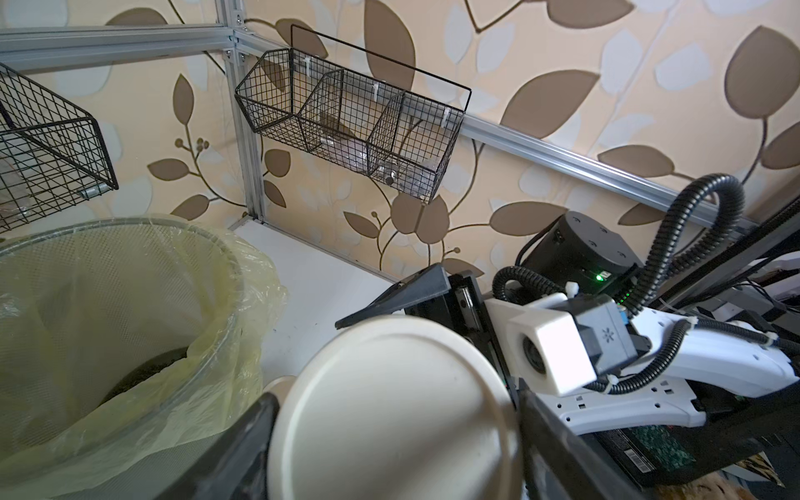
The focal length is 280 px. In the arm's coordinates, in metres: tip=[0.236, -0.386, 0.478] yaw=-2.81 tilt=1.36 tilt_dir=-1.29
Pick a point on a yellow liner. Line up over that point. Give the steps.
Yellow liner: pixel (242, 346)
Where the gripper would land: (399, 407)
Gap right in the picture ≈ -0.124 m
Gap up in the picture ≈ 0.122 m
Picture right, in the arm's axes = (cos(yaw), sin(yaw)) = (cos(-2.81), sin(-2.81)) = (-0.946, -0.326)
Picture up, in the arm's axes = (-sin(yaw), cos(yaw)) = (0.326, -0.946)
Move = gap right × picture right + gap up × picture up = -0.124 × (-0.946, -0.326) + 0.122 × (0.326, -0.946) = (0.157, -0.075) m
Goal = tip + move = (0.236, -0.386) + (0.157, -0.075) = (0.393, -0.461) m
Distance to move = √(0.157² + (-0.075)²) = 0.174 m
Lined up to begin with (within 0.02 m)? 0.174 ≥ 0.02, so no
